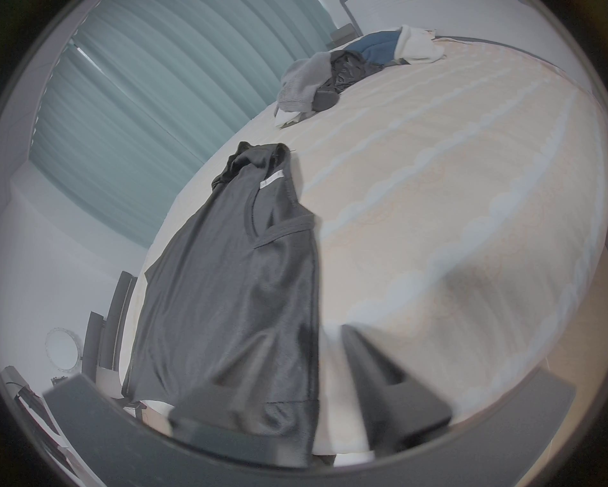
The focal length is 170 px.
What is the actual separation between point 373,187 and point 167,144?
183.4 cm

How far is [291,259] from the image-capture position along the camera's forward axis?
126mm

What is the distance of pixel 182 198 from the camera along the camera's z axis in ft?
2.693

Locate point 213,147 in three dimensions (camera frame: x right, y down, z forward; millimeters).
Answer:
(-832, -881, 1267)

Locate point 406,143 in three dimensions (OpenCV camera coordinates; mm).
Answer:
(102, -100, 133)

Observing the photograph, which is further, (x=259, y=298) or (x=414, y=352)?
(x=259, y=298)

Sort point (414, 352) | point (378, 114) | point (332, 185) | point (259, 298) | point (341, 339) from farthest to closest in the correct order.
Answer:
point (378, 114) > point (332, 185) > point (259, 298) > point (341, 339) > point (414, 352)

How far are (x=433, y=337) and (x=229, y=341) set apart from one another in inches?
6.78

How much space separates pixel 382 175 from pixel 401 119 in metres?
0.105

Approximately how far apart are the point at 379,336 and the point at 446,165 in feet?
0.452

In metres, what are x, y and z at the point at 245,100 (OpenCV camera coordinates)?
(-0.486, -1.184, 1.060)

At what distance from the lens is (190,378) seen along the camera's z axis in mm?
143

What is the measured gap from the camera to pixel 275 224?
0.154 meters

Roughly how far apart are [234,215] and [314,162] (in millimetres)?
139

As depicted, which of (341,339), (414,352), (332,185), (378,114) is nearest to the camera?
(414,352)

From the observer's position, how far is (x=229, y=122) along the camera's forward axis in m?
1.160

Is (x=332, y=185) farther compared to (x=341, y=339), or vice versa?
(x=332, y=185)

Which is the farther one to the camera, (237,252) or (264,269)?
(237,252)

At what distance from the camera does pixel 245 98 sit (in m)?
1.052

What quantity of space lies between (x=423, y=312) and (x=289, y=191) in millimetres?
163

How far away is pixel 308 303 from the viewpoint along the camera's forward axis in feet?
0.355

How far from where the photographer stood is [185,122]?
3.359ft

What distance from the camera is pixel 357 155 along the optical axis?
163mm
